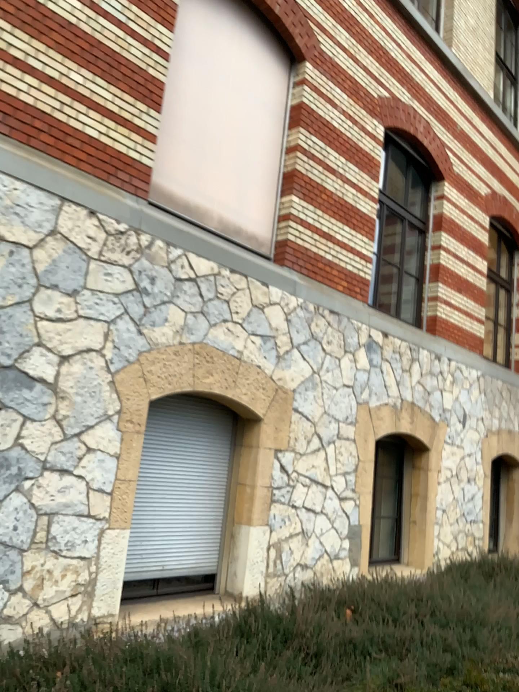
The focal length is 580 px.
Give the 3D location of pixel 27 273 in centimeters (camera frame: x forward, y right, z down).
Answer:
(389, -156, -44)

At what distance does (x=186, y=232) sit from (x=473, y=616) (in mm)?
3638

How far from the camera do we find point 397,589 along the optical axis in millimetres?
4418

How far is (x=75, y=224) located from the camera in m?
4.17

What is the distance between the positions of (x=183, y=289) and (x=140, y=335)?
1.91ft

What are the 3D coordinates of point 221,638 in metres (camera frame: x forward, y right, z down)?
(3.08, -0.20, 1.60)

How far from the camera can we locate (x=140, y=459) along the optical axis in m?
4.78

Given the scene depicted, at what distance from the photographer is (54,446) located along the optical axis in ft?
12.9

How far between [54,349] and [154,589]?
2.33 meters

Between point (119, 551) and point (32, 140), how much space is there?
304 centimetres

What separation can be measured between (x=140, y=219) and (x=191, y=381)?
138 centimetres

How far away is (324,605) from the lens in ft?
12.3

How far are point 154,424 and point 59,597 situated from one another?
148 centimetres

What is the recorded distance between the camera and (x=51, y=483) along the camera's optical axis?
391cm

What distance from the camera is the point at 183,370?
4777 mm

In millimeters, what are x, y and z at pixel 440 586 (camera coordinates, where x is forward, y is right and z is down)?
(4566, 1438, 1959)

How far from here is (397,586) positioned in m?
4.50

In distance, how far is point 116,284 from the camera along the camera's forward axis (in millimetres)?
4395
